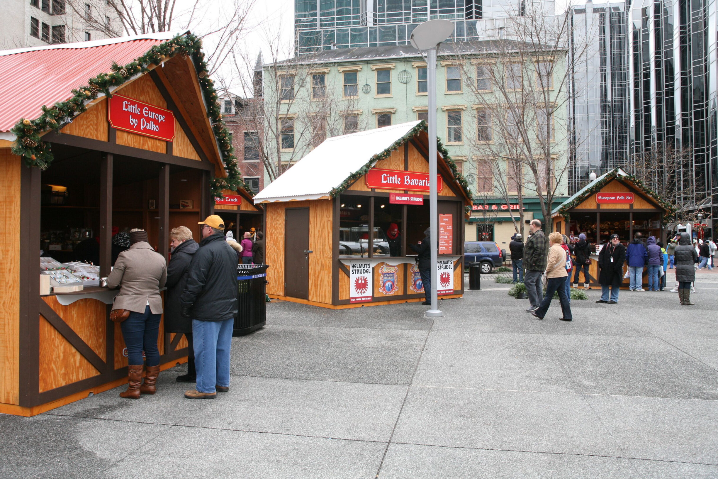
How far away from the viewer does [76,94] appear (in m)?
4.73

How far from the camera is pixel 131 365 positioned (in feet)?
17.6

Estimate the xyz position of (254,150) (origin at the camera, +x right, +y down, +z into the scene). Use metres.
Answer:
(-5.58, -4.77, 28.01)

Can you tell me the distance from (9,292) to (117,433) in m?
1.67

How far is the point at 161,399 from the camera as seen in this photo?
5347mm

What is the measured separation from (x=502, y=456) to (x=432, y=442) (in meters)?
0.56

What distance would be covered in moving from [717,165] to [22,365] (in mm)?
42602

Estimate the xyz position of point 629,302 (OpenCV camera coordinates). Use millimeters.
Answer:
(6771, 1572, 13151)

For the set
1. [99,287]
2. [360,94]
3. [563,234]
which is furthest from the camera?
[360,94]

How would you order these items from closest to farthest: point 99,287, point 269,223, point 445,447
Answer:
1. point 445,447
2. point 99,287
3. point 269,223

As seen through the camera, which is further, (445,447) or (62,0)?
(62,0)

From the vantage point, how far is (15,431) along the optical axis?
4.39m

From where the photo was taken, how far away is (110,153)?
5.64m

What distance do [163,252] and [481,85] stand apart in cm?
1671

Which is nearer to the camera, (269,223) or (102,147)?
(102,147)

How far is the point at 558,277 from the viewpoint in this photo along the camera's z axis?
33.0 ft

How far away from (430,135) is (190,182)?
539 centimetres

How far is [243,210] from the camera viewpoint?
22373mm

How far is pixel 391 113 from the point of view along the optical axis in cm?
3417

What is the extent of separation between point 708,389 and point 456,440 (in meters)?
3.38

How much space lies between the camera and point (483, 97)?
16.5 m

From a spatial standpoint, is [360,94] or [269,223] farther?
[360,94]

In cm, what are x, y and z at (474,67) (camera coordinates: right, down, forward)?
(461, -684, 2083)
